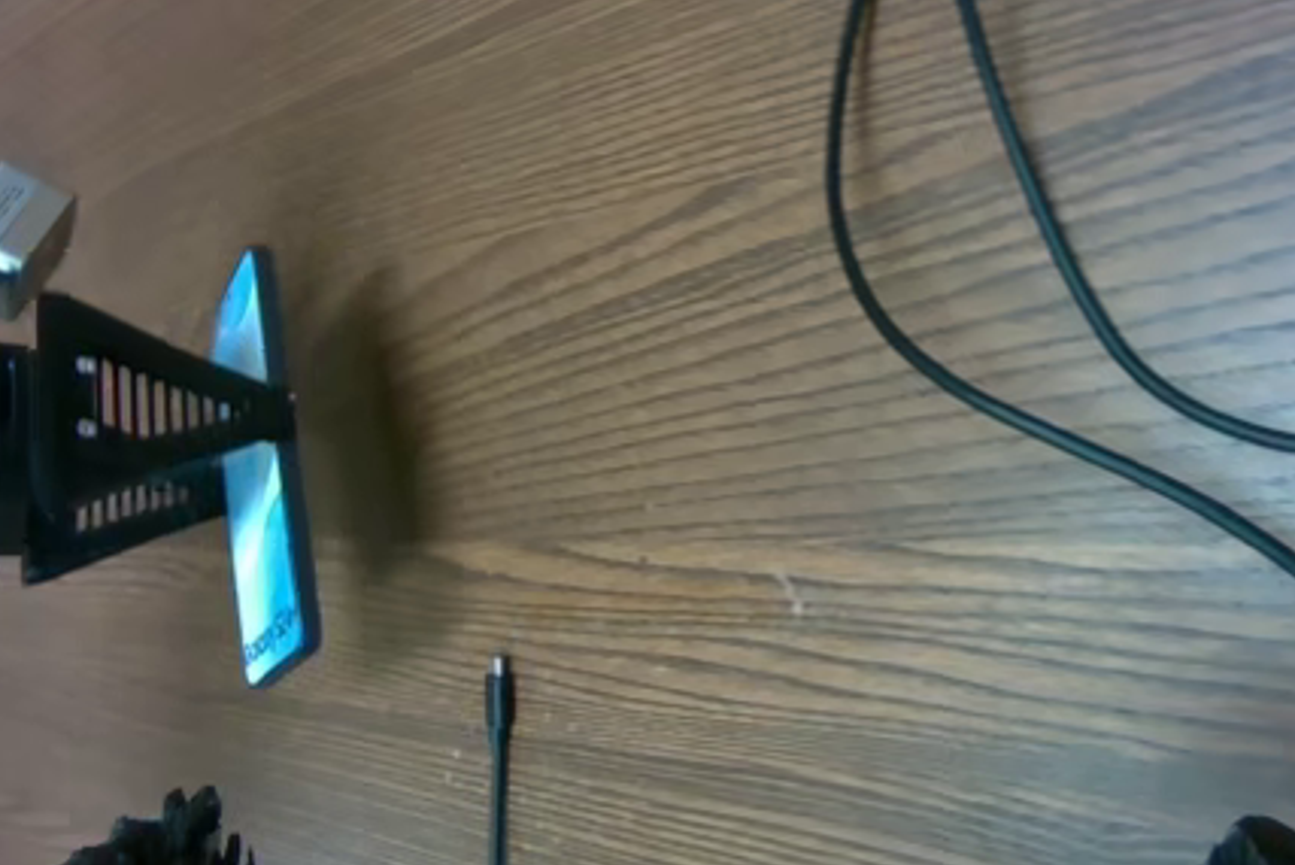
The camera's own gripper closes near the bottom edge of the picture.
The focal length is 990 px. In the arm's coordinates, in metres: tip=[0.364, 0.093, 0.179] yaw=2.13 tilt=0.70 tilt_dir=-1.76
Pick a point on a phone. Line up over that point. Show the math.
Phone: at (274, 581)
Going straight down, the gripper lands at: (1129, 655)
Offset right in the image ≈ -0.273 m
Offset up in the image ≈ 0.012 m
Image right, in the arm's axes = (cos(yaw), sin(yaw)) = (cos(2.13), sin(2.13)) = (-0.531, 0.848)
Image up, in the arm's axes = (-sin(yaw), cos(yaw)) = (-0.848, -0.531)
Move = offset right × image right + offset up × image up = -0.273 × (-0.531, 0.848) + 0.012 × (-0.848, -0.531) = (0.135, -0.238) m
New position = tip + move = (0.364, 0.093) + (0.135, -0.238) = (0.499, -0.145) m
Distance to move = √(0.135² + (-0.238)²) = 0.274 m
Already lined up (within 0.02 m)? 0.274 ≥ 0.02, so no
